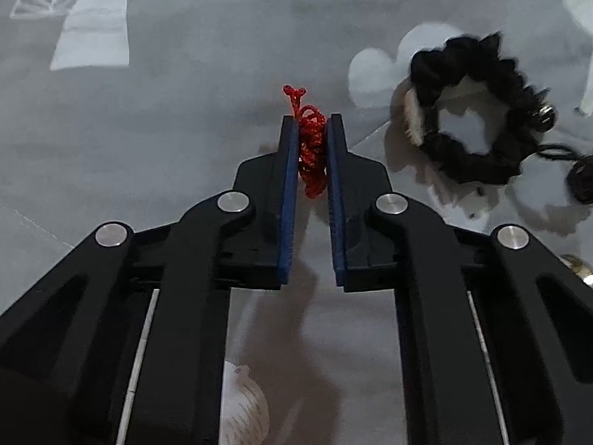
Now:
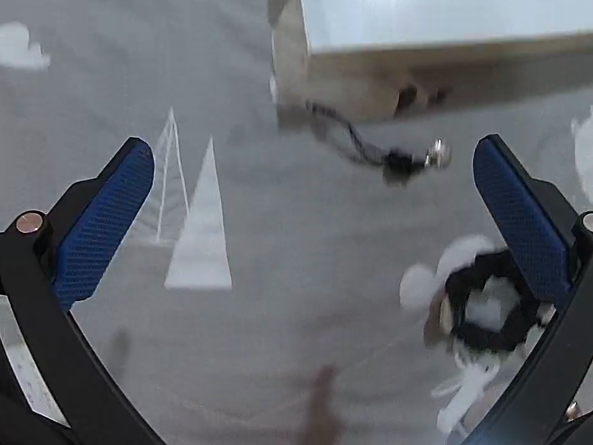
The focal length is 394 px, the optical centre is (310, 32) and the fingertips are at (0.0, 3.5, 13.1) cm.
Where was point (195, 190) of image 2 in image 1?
out of view
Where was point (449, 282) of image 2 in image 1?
[415, 67]
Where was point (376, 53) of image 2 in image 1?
out of view
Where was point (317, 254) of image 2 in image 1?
[239, 22]
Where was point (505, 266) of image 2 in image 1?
[487, 57]
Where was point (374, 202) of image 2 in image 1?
out of view
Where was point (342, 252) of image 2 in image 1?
[273, 20]
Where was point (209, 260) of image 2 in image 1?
[105, 31]
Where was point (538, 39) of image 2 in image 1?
out of view
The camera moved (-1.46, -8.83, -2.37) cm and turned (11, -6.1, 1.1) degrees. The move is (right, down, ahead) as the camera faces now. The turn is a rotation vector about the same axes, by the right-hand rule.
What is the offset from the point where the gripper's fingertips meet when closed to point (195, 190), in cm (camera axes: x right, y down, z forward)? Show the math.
Same point in image 1: out of view, so can't triangulate
Depth by eye: about 19.1 cm
Right of the camera: about -6.1 cm
Down from the camera: about 8.4 cm
From the fingertips = (right, down, depth) - fingertips = (-6.1, 8.4, 19.1) - (0.0, 3.5, 13.1) = (-6.1, 4.9, 6.0) cm
Would the fingertips close on that exact spot? no
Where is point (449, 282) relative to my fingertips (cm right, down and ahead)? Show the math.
Same point in image 1: (415, 67)
Lens distortion: too large to triangulate
Depth by eye: about 16.1 cm
Right of the camera: about 7.1 cm
Down from the camera: about 12.7 cm
From the fingertips = (right, down, depth) - fingertips = (7.1, 12.7, 16.1) - (0.0, 3.5, 13.1) = (7.1, 9.2, 3.0) cm
Would the fingertips close on that exact spot? no
